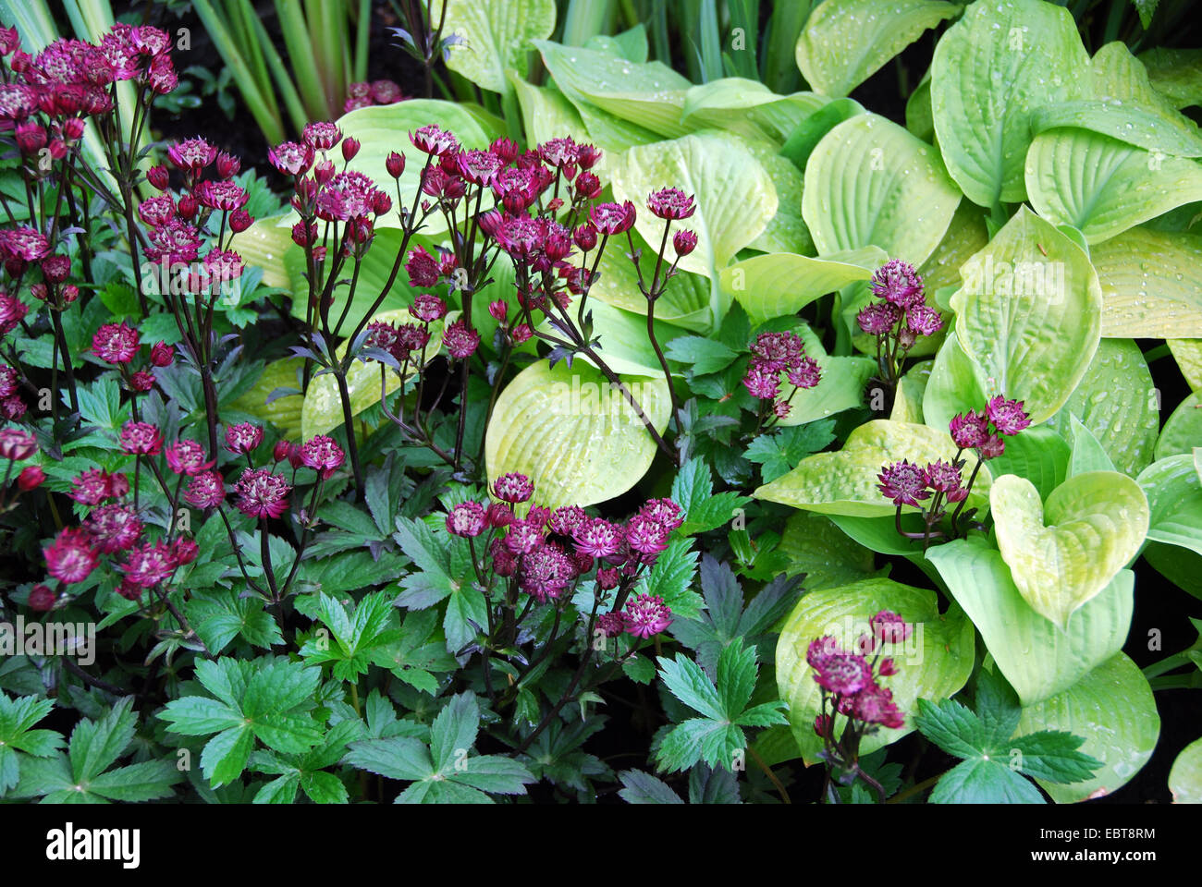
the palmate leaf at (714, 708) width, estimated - 0.08 m
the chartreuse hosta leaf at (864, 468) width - 0.09 m
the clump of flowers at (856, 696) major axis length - 0.09 m
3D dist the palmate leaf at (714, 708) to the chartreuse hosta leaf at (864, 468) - 0.18 m
